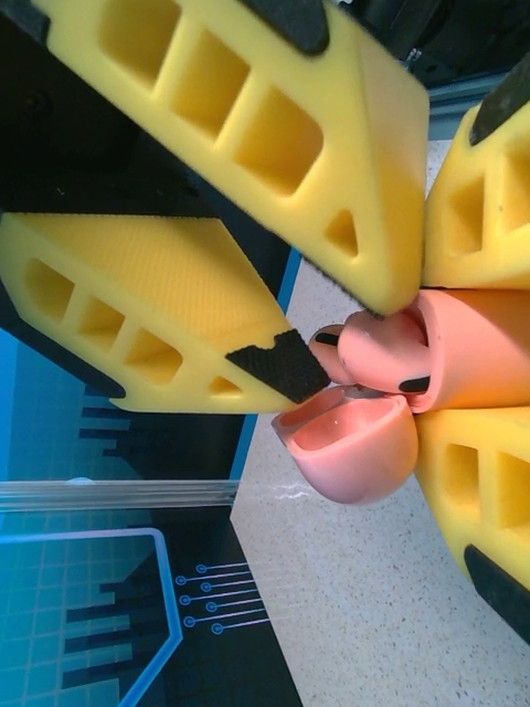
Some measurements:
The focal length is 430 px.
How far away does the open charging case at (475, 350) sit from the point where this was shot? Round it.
Approx. 6 cm
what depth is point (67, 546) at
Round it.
Approx. 70 cm
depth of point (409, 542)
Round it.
Approx. 43 cm
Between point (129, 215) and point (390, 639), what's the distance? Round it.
Approx. 49 cm
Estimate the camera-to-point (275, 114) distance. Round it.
Approx. 6 cm
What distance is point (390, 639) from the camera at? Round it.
Approx. 43 cm
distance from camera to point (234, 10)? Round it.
Approx. 5 cm
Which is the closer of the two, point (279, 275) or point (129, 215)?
Point (129, 215)
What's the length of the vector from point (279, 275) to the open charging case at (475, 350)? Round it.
Approx. 72 cm
